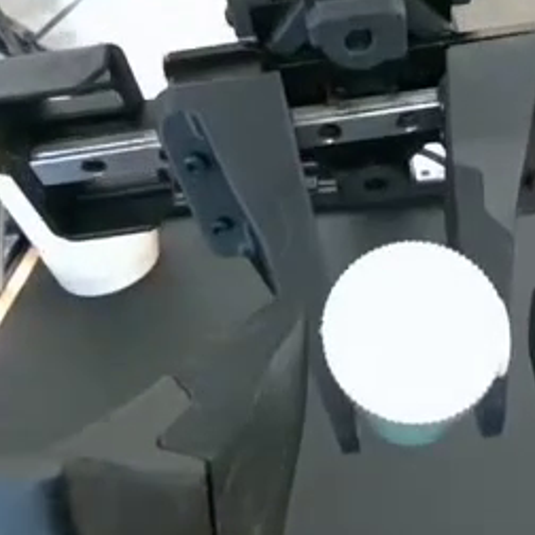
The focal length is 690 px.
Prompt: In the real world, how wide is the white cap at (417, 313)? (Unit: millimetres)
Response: 27 millimetres

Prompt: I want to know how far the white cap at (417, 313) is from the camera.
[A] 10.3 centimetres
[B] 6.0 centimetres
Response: A

